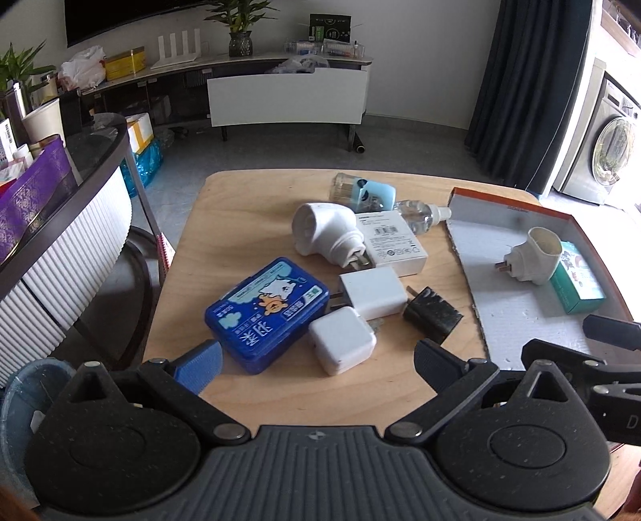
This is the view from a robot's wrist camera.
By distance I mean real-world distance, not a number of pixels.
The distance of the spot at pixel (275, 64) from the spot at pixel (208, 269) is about 104 cm.
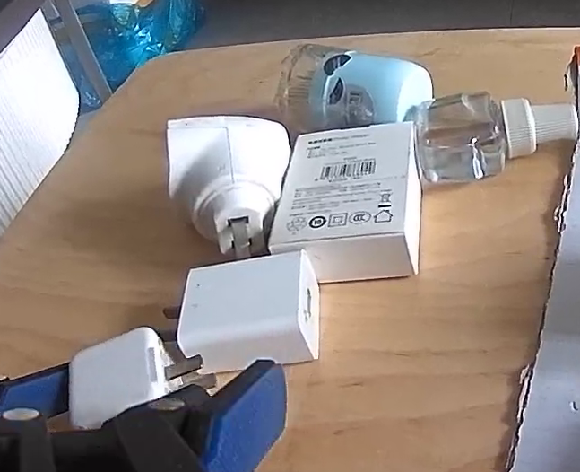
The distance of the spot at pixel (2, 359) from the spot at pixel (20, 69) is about 45 cm.
